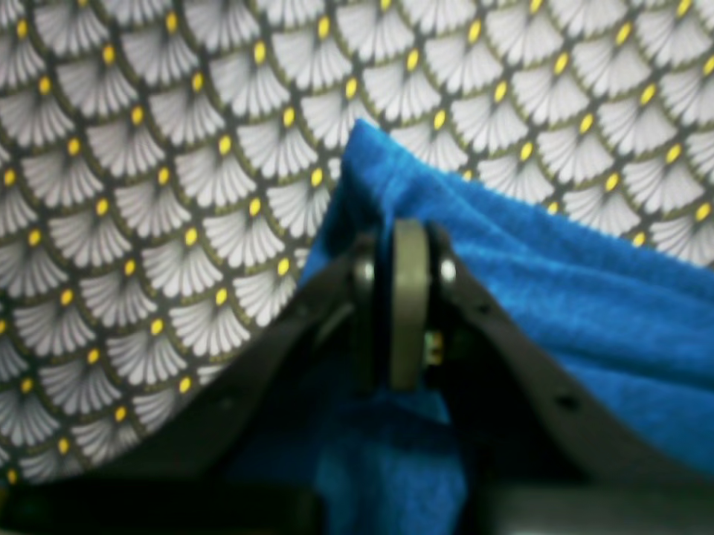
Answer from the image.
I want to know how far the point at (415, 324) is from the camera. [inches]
3.7 in

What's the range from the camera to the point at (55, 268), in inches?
6.9 in

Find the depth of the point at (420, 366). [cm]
10.0 cm

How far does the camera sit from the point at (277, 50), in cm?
16.8 cm

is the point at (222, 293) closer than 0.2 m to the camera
Yes

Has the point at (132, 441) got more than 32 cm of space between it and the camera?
No

